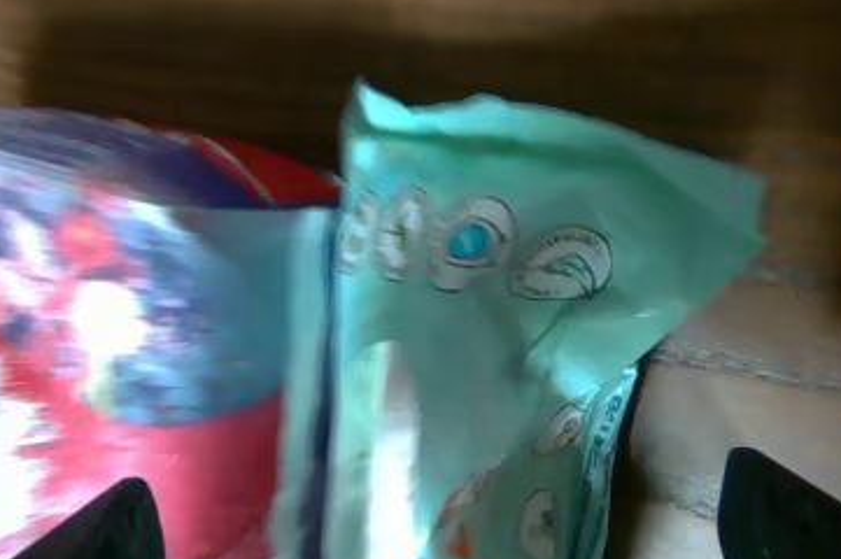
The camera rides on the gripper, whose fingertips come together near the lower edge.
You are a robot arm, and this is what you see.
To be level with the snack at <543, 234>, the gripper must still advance 0.9 inches.
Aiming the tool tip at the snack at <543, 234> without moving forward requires 0.7 inches to the right and 1.2 inches up.
